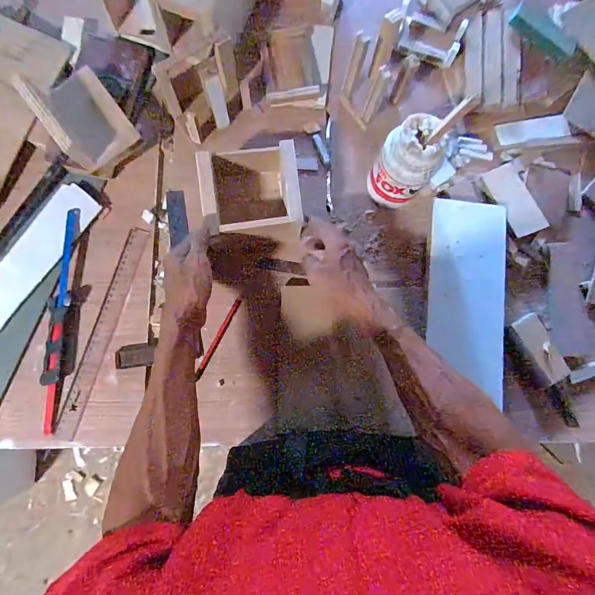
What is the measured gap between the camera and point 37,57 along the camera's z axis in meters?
0.538

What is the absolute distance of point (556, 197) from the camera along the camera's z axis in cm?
59.3

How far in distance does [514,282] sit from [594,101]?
334 millimetres

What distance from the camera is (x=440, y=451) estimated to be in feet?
1.115

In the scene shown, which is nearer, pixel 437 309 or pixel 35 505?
pixel 437 309

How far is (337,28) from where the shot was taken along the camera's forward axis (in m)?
0.636

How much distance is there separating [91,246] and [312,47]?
1.544 feet

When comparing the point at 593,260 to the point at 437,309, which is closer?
the point at 437,309

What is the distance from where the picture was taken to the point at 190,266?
42.1 centimetres

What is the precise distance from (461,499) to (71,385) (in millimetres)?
493

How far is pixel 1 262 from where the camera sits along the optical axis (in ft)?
1.707

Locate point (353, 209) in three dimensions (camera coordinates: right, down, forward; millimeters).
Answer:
(87, -136, 571)

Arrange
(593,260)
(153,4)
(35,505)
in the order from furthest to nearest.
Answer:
(35,505) > (593,260) > (153,4)

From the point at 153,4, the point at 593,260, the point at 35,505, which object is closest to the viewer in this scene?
the point at 153,4

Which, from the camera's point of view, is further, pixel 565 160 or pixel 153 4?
pixel 565 160

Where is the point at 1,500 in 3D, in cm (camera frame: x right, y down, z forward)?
(-94.5, 64.9, 117.9)

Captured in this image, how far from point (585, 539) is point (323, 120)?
57.5cm

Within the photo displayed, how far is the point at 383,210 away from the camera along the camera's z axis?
565 millimetres

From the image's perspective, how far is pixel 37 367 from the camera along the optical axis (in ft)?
1.656

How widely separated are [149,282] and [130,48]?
0.354 m

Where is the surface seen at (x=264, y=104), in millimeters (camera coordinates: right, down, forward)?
(-51, -300, 574)

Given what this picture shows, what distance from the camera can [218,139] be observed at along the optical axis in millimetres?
569

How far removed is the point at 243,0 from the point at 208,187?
31.7cm
